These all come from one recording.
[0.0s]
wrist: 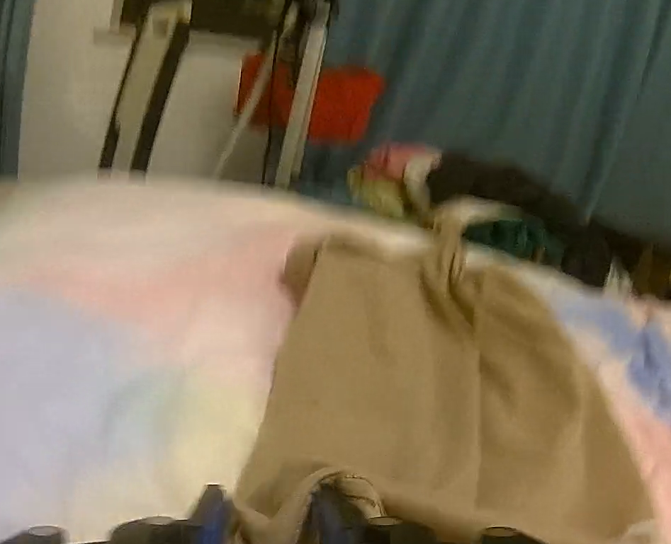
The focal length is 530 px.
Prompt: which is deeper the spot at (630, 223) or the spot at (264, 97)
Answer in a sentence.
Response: Of the pair the spot at (630, 223) and the spot at (264, 97), the one farther out is the spot at (630, 223).

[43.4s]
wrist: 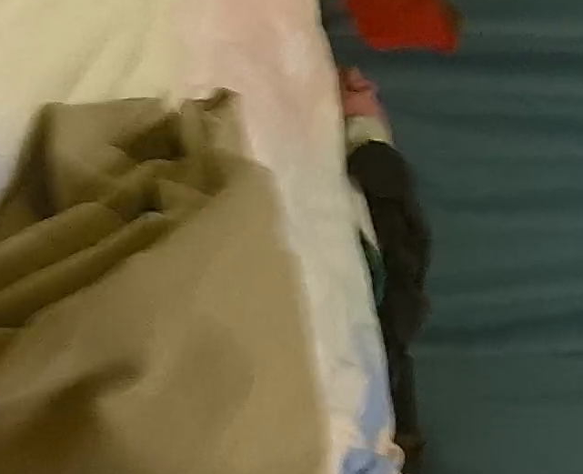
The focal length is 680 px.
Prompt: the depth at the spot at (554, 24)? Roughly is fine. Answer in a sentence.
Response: The z-distance from the camera to the spot at (554, 24) is 5 ft.

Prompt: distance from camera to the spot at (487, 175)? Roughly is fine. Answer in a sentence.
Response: The photo places the spot at (487, 175) at a depth of 6 ft.

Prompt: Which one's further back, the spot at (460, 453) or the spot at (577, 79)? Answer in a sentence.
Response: Comparing the spot at (577, 79) and the spot at (460, 453), the more distant object is the spot at (460, 453).

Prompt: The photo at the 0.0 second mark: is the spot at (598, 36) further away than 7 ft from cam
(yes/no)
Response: no

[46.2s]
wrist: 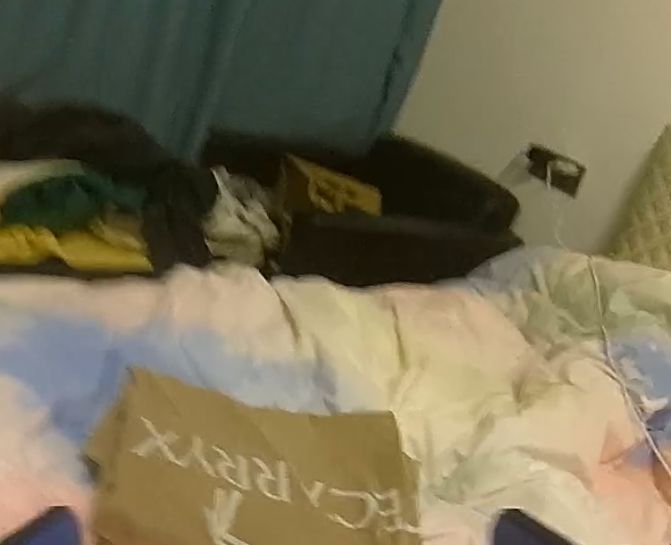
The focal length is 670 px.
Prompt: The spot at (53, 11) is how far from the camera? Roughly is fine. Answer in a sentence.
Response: The spot at (53, 11) sits 5 ft from the camera.

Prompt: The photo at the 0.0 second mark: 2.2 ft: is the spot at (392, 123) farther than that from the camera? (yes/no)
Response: yes

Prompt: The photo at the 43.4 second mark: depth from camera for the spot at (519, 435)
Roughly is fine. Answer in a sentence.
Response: The photo places the spot at (519, 435) at a depth of 7 ft.

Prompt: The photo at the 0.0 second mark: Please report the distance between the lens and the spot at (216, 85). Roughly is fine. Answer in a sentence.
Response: The spot at (216, 85) has a depth from the camera of 6 ft.

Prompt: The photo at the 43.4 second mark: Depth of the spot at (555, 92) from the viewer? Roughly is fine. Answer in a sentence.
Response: Looking through the camera, the spot at (555, 92) is about 5 ft away.

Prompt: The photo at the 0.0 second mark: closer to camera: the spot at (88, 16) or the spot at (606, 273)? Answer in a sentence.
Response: Of the spot at (88, 16) and the spot at (606, 273), the lower depth value goes to the spot at (606, 273).

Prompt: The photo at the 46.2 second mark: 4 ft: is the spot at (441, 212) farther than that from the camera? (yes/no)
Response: yes

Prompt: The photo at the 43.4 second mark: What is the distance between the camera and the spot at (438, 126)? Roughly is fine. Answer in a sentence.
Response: The depth of the spot at (438, 126) is 6 ft.

